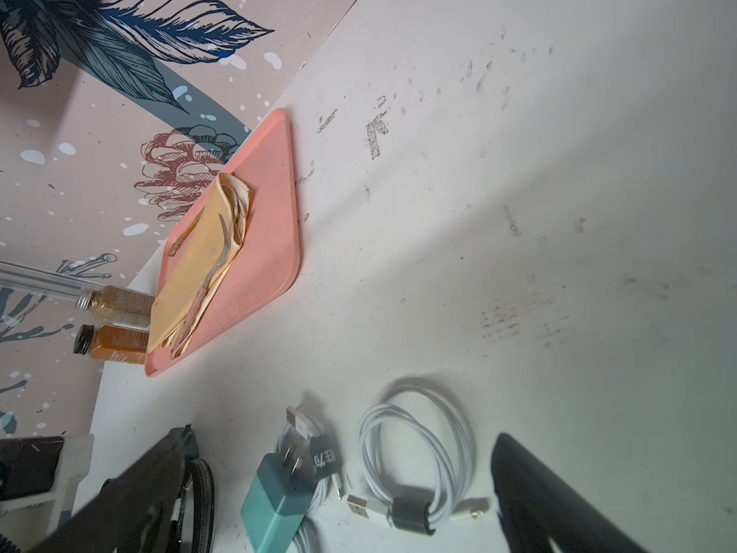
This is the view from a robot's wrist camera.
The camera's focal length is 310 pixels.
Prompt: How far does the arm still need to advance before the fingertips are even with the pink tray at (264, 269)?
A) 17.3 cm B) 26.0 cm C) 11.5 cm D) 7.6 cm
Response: B)

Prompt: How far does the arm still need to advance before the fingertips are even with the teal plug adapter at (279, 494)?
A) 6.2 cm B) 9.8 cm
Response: A)

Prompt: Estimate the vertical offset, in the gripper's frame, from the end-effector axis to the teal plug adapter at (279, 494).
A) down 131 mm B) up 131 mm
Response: A)

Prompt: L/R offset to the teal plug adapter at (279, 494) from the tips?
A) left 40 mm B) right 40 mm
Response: A)

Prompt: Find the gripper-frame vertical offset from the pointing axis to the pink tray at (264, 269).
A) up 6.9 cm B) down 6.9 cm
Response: B)

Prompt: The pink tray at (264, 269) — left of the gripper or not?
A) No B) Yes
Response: B)

